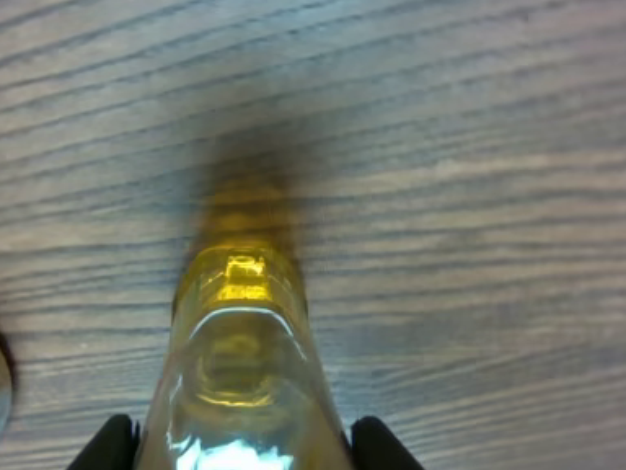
**Question:** The spot at pixel <82, 354> from the spot at pixel <268, 131>, distance?
(a) 54 mm
(b) 401 mm
(c) 206 mm
(d) 105 mm
**Answer:** d

**Question:** How far back from the lens is the spot at pixel <450, 292>?
(a) 327 mm
(b) 192 mm
**Answer:** b

**Question:** Could you estimate how far the spot at pixel <268, 131> is from the camera?
(a) 174 mm
(b) 83 mm
**Answer:** a

**Question:** farther from camera: the spot at pixel <625, 336> or the spot at pixel <191, 141>?
(a) the spot at pixel <625, 336>
(b) the spot at pixel <191, 141>
**Answer:** a

